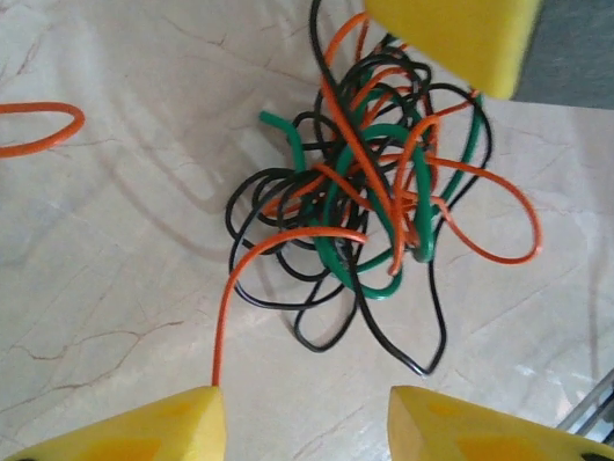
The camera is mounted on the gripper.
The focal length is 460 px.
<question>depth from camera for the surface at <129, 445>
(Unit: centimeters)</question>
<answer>7.1</answer>
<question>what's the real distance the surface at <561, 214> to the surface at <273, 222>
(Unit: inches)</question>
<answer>7.2</answer>
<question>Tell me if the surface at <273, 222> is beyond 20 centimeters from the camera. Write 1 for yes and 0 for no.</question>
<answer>0</answer>
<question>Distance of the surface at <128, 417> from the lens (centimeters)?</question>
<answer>7.6</answer>
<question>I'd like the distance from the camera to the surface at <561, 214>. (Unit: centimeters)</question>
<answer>24.2</answer>
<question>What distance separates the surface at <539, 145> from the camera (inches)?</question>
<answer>8.8</answer>
